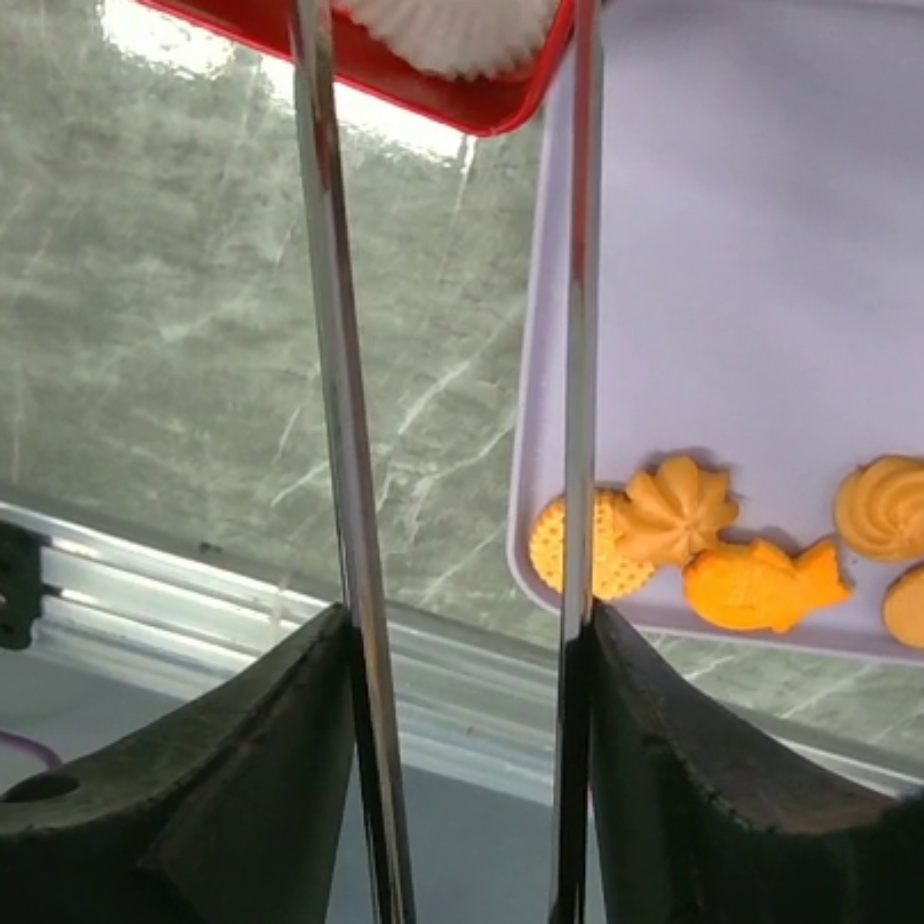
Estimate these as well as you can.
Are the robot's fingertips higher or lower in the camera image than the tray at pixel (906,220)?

Lower

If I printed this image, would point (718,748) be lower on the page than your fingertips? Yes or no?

Yes

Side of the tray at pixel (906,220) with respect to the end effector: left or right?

Right

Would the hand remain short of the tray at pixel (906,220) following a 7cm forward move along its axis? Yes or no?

Yes

